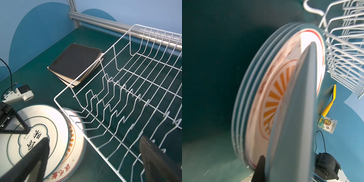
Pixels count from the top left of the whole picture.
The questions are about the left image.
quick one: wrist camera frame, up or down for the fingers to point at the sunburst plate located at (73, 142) down
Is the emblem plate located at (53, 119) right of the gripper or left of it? left
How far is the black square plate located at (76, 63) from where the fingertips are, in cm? 42.2cm
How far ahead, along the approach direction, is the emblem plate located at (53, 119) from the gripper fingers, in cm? 17.9cm
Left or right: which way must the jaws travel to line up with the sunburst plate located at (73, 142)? left
